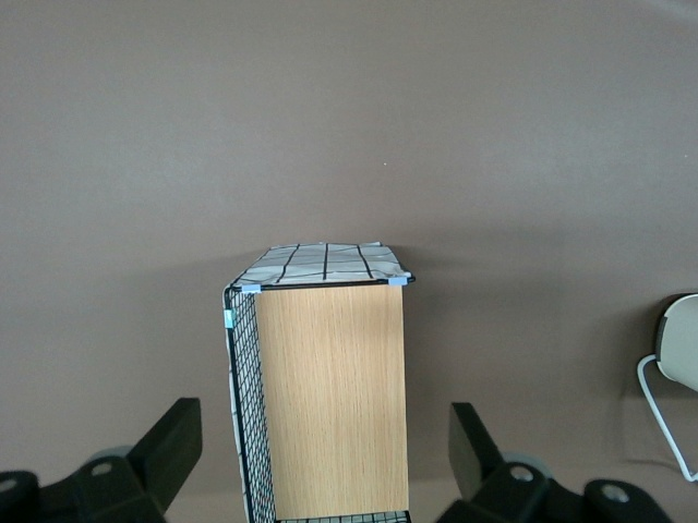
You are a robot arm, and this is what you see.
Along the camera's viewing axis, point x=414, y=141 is 55.3 centimeters out.
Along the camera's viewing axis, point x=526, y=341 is 59.9 centimeters out.
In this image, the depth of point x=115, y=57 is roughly 52.9 centimeters.
